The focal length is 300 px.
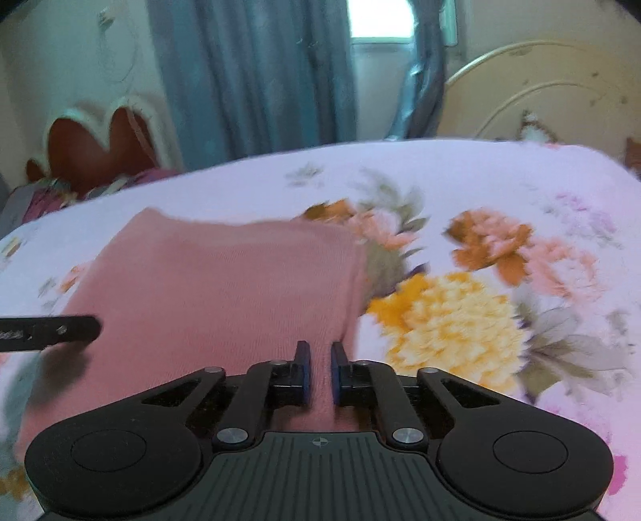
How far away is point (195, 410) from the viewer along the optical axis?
6.5 centimetres

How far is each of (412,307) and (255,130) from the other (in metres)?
1.22

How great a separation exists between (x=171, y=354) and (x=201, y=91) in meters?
1.28

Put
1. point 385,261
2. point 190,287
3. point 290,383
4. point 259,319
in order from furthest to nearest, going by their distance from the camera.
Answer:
point 385,261, point 190,287, point 259,319, point 290,383

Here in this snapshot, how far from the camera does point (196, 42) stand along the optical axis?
86.7 centimetres

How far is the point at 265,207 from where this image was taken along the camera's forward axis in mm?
335

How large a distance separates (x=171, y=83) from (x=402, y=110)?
1.02m

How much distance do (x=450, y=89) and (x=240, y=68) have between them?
2.864 feet

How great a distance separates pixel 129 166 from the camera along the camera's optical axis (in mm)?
1289

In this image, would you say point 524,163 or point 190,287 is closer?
point 190,287

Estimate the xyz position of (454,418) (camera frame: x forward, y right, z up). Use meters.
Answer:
(0.061, 0.033, -0.034)

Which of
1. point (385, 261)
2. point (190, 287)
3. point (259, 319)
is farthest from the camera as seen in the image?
point (385, 261)

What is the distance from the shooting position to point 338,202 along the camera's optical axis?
0.32 m

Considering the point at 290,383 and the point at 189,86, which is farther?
the point at 189,86

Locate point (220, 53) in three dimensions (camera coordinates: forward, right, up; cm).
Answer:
(91.5, -41.2, 92.8)

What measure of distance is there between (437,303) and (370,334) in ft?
0.18

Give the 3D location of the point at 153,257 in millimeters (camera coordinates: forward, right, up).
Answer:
(227, -144, 18)

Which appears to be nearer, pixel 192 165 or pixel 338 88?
pixel 338 88

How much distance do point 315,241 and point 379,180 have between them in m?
0.17

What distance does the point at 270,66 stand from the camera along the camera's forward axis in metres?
0.96

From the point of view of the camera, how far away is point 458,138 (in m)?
1.10

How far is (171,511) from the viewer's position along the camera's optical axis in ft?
0.11

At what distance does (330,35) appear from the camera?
0.83 m
